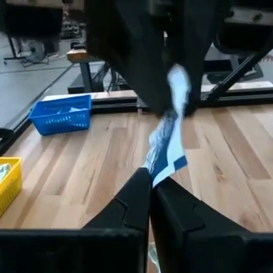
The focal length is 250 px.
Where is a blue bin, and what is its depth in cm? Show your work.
Position in the image: (62, 115)
Opposite edges: (31, 120), (89, 111)
Size in pixels = √((89 − 31)² + (120 − 111)²) = 59 px
Real size ≈ 14.3 cm
Distance from the camera = focal length × real size ÷ size in pixels = 250 × 14.3 ÷ 59 = 60.6 cm
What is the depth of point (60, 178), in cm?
48.2
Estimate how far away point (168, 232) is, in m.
0.07
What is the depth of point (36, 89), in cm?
388.1
